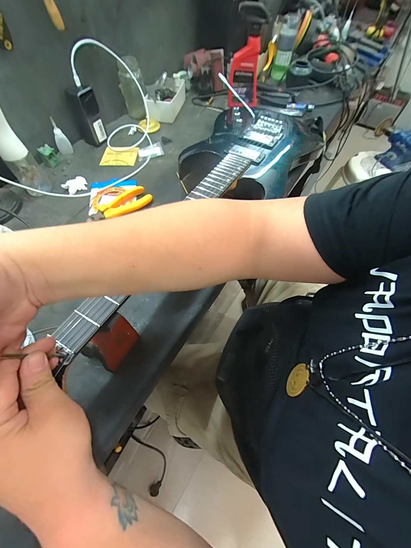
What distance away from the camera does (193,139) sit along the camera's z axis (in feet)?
2.19

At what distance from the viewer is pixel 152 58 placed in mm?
761

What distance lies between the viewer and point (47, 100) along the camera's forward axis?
0.54m

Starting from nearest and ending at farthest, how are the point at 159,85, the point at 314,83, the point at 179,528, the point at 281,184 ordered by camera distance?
1. the point at 179,528
2. the point at 281,184
3. the point at 159,85
4. the point at 314,83

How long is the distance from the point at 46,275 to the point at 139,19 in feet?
3.06

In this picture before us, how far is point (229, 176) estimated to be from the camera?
45.5 cm

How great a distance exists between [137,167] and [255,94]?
51.8 cm

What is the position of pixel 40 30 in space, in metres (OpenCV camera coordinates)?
(-0.351, -0.520, 0.470)

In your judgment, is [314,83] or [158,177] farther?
[314,83]

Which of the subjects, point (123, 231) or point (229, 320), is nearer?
point (123, 231)

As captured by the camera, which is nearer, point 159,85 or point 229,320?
point 159,85

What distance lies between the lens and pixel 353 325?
217mm

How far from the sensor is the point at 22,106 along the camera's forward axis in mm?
515

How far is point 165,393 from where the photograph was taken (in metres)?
0.52

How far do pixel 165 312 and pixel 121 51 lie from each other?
2.617 feet

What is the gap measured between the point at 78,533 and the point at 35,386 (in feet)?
0.38

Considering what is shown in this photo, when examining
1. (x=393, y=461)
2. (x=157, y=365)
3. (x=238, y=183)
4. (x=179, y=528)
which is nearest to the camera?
(x=393, y=461)

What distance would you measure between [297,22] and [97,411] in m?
1.34

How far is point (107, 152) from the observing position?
2.112 feet

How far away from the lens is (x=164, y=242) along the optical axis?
0.704 feet

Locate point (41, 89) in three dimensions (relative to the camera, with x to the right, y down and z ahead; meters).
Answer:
(-0.389, -0.439, 0.524)

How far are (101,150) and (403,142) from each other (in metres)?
1.36

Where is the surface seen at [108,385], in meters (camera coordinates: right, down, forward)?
(-0.147, 0.169, 0.334)
